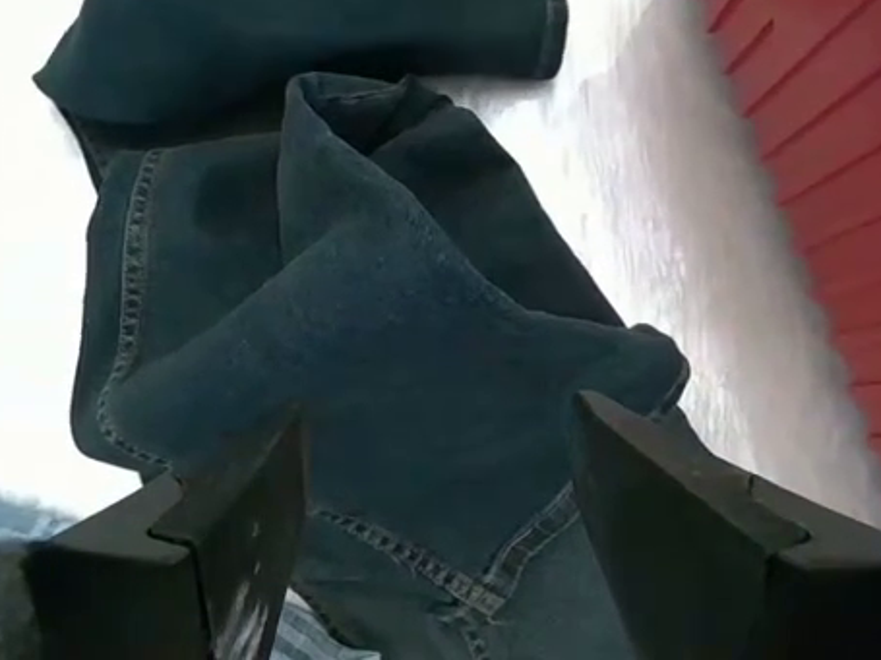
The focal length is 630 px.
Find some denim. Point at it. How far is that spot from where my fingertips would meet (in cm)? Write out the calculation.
Where the fingertips would meet: pixel (441, 422), depth ≈ 10.9 cm
Denim: pixel (334, 270), depth ≈ 22.0 cm
Ahead = object depth - fingertip depth = 22.0 - 10.9 = 11.1 cm
Right of the fingertips ≈ -2.7 cm
Down from the fingertips ≈ -3.4 cm
Straight-line distance = √(ahead² + right² + down²) = √(11.1² + (-2.7)² + (-3.4)²) = 11.9 cm
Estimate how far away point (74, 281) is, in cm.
44.0
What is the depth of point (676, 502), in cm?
7.2
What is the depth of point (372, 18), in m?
0.40
